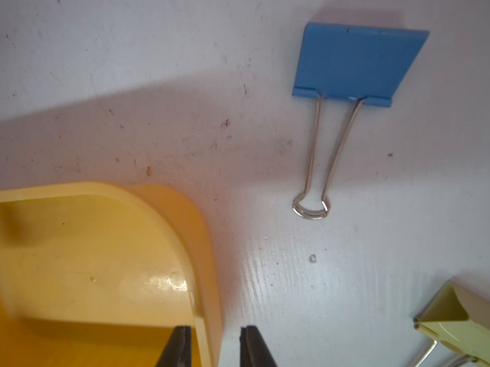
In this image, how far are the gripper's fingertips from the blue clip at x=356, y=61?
13.6cm

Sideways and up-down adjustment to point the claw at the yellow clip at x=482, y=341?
14.4cm right; 3.2cm down

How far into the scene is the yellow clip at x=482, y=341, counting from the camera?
12.9cm

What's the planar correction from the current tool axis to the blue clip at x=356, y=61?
6.5cm right; 9.7cm up

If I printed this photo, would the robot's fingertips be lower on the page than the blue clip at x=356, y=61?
yes

